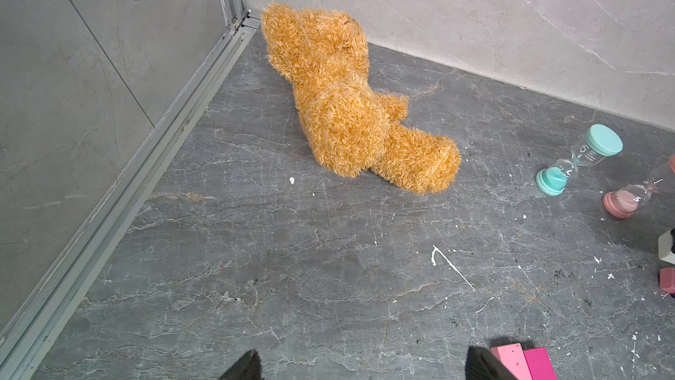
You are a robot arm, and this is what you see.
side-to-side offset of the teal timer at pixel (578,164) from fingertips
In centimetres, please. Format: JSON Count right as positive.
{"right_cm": 29.2}

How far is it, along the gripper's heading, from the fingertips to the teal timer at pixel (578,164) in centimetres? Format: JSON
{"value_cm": 29.0}

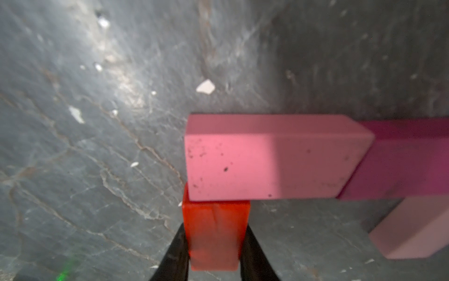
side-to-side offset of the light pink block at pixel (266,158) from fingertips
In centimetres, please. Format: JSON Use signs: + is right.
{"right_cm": 1.6}

